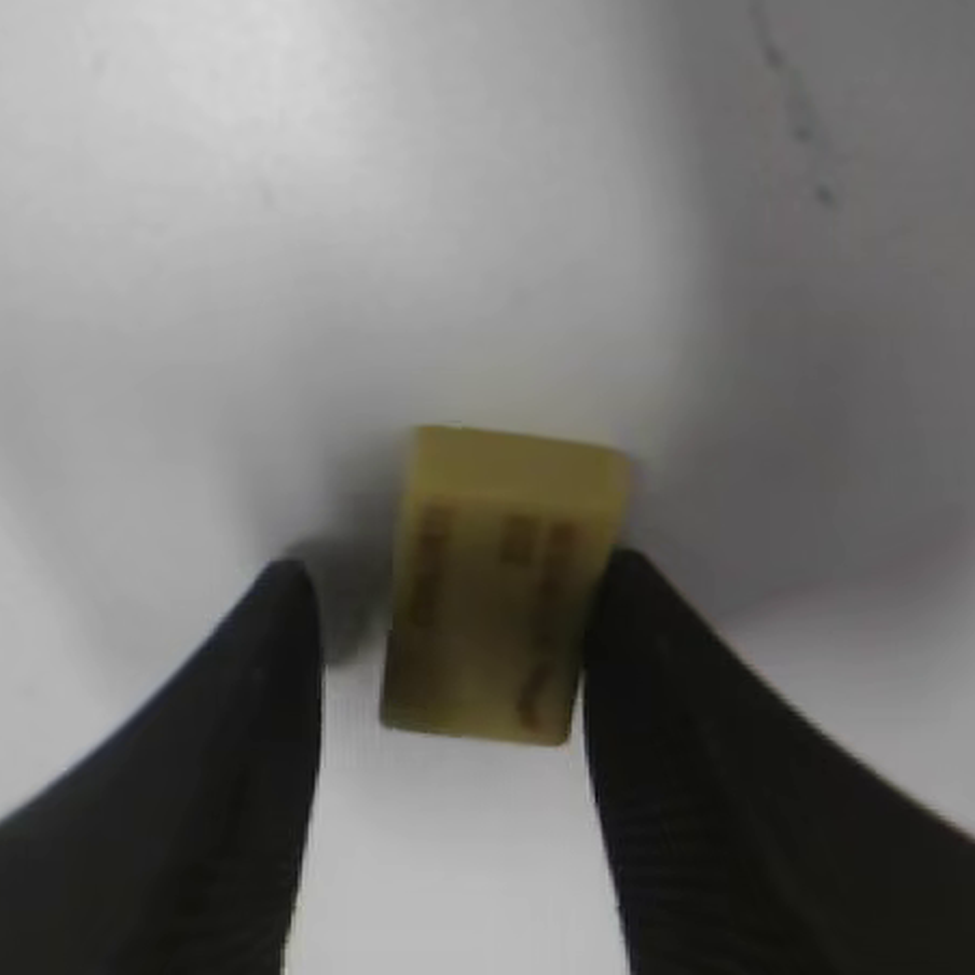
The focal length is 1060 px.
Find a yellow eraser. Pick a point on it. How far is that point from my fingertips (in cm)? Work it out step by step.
Where the fingertips would meet: at (456, 640), depth ≈ 12.1 cm
Yellow eraser: at (505, 566), depth ≈ 10.2 cm
Ahead = object depth − fingertip depth = 10.2 − 12.1 = -1.9 cm
Right of the fingertips ≈ 0.5 cm
Down from the fingertips ≈ -1.1 cm
Straight-line distance = √(ahead² + right² + down²) = √((-1.9)² + 0.5² + (-1.1)²) = 2.3 cm
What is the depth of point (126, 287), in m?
0.100
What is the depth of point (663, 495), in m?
0.111
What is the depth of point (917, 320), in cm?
10.1
